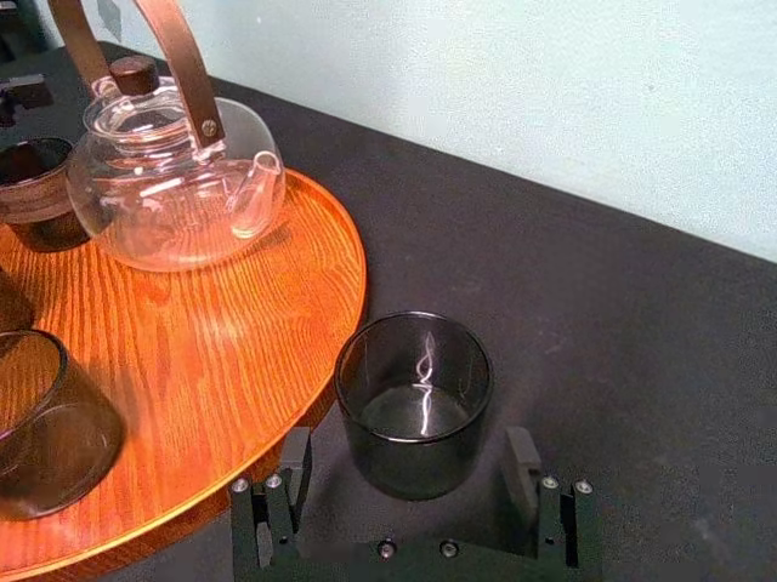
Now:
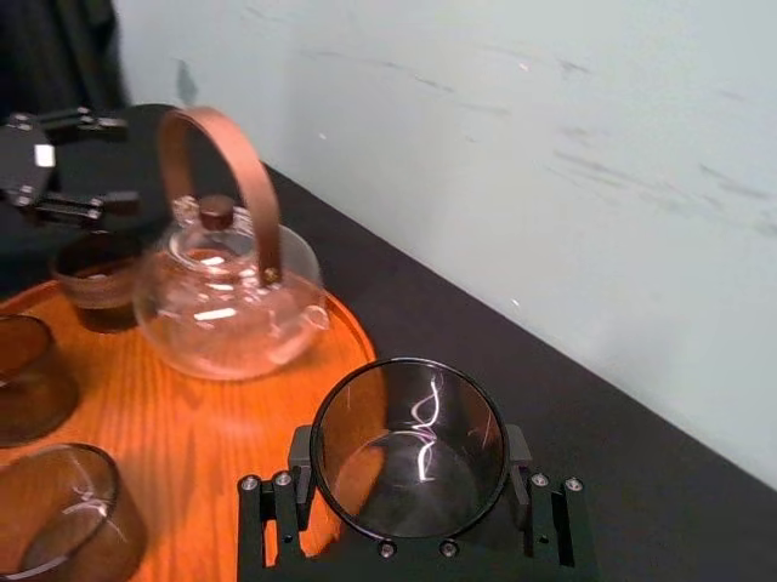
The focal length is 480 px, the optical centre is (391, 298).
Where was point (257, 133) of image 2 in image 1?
hidden
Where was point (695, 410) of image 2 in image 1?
[710, 211]
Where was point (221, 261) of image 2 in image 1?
[152, 126]
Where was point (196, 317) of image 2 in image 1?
[138, 195]
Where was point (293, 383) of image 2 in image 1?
[266, 263]
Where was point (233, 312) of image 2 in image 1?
[179, 181]
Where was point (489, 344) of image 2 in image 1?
[476, 195]
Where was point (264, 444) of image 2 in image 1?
[242, 323]
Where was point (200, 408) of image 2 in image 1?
[168, 301]
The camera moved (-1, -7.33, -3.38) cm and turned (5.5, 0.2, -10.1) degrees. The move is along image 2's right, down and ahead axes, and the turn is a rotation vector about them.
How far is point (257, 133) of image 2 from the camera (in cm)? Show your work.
Match in image 1: hidden, so can't triangulate
Estimated depth ≈ 65.4 cm
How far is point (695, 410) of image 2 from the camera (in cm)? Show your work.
Match in image 1: (710, 211)
Lens distortion: small
Without the rotation = (710, 211) rotated by (-5.5, -0.2, 10.1) degrees = (712, 314)
Parallax in y = 314 - 410 = -96 px
Pixels from centre = 314 - 298 = 16 px
Depth = (focal length · move down - pixels from centre · move ahead) / parallax = (480 · (-7.33) - 16 · (-3.38)) / (-96) = (-3518.4 - (-54.08)) / (-96) = -3464.32 / (-96) = 36.1 cm
